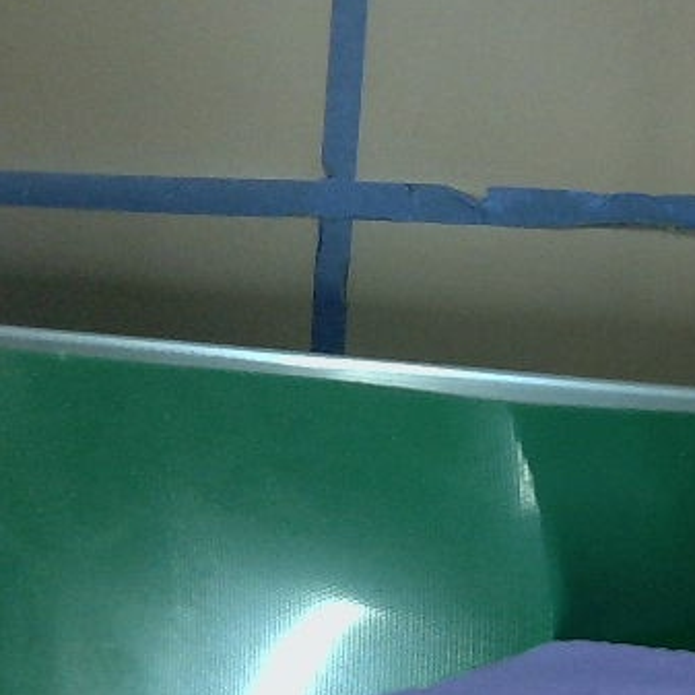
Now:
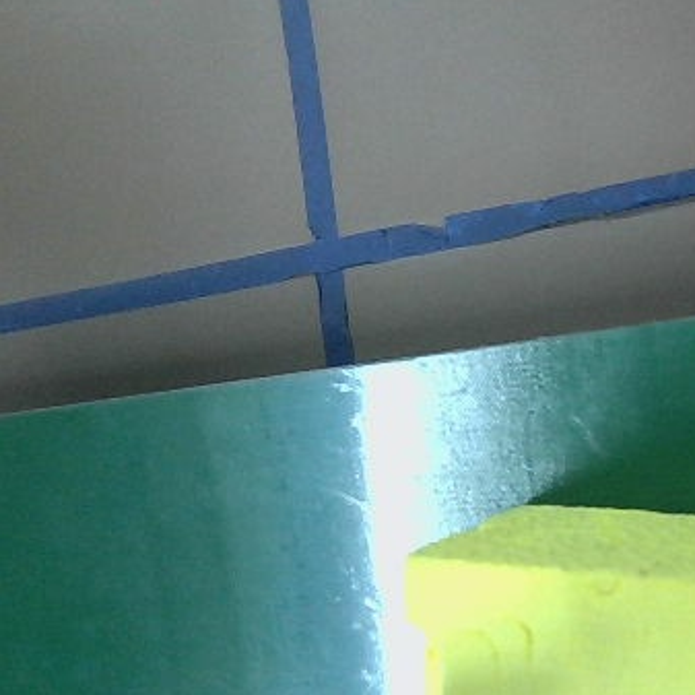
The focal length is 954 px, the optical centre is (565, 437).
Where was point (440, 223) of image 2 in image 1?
[480, 193]
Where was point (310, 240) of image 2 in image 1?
[320, 176]
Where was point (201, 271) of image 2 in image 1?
[181, 184]
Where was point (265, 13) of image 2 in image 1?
out of view
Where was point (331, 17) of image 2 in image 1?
out of view
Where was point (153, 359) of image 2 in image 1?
[104, 274]
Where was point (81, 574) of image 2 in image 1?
out of view
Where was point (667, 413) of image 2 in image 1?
out of view
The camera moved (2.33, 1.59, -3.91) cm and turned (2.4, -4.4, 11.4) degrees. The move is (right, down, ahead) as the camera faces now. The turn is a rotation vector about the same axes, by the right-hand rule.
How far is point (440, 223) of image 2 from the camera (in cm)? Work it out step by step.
Same point in image 1: (480, 193)
Lens distortion: small
With the camera's turn undone = (480, 193) rotated by (-2.4, 4.4, -11.4) degrees = (512, 250)
Shift in x = 512 − 440 = 72 px
Pixels from centre = 512 − 565 = -53 px
Depth = (focal length × move right − pixels from centre × move ahead) / shift = (954 × 2.33 − (-53) × (-3.91)) / 72 = (2222.82 − 207.23) / 72 = 2015.59 / 72 = 28.0 cm
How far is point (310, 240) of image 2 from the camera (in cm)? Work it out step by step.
Same point in image 1: (320, 176)
Lens distortion: small
With the camera's turn undone = (320, 176) rotated by (-2.4, 4.4, -11.4) degrees = (357, 267)
Shift in x = 357 − 310 = 47 px
Pixels from centre = 357 − 565 = -208 px
Depth = (focal length × move right − pixels from centre × move ahead) / shift = (954 × 2.33 − (-208) × (-3.91)) / 47 = (2222.82 − 813.28) / 47 = 1409.54 / 47 = 30.0 cm
